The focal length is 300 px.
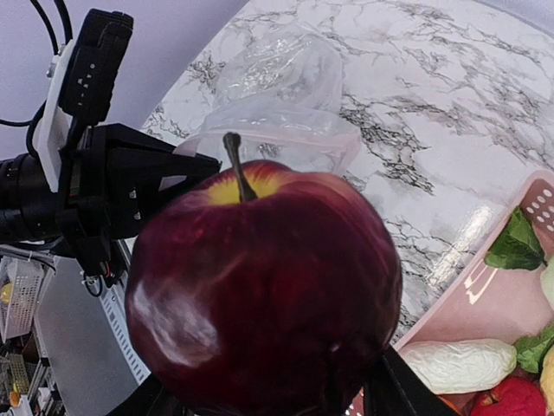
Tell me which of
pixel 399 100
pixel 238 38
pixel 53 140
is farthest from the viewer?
pixel 238 38

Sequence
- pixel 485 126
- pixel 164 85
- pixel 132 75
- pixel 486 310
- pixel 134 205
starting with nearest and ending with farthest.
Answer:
pixel 134 205
pixel 486 310
pixel 485 126
pixel 132 75
pixel 164 85

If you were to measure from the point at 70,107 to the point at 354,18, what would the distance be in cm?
45.8

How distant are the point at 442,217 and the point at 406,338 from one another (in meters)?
0.145

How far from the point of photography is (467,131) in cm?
28.9

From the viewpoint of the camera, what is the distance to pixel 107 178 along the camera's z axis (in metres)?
0.150

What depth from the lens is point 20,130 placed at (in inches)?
18.89

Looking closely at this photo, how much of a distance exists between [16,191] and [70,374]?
67.7 cm

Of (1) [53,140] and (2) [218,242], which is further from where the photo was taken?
(1) [53,140]

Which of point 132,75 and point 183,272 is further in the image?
point 132,75

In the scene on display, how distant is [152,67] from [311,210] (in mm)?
690

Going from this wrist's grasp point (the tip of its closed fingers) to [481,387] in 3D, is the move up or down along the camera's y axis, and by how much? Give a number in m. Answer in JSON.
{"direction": "down", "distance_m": 0.107}

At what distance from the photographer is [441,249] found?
0.902 ft

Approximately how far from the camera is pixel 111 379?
0.461 m

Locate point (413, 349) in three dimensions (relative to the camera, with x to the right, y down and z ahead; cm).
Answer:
(13.0, 13.0, 22.8)

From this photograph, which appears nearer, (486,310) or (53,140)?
(53,140)

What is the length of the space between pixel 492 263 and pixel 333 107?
0.904 ft

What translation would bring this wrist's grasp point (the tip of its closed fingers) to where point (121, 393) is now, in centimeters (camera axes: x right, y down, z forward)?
(-28.0, 30.1, 34.4)

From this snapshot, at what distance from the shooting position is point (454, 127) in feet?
0.974

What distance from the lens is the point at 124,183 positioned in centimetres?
16.0

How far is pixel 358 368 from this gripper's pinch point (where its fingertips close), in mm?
40

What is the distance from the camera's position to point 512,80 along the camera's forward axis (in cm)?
26.8

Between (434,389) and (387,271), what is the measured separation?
23.4 cm

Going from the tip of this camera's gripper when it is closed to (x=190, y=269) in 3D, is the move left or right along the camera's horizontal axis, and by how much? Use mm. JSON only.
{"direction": "left", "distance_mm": 16}

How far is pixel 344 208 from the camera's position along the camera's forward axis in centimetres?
6.6

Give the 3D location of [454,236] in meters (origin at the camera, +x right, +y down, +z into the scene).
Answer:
(0.193, 0.032, 0.272)

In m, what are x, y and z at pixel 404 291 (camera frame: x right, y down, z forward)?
(0.141, 0.090, 0.283)
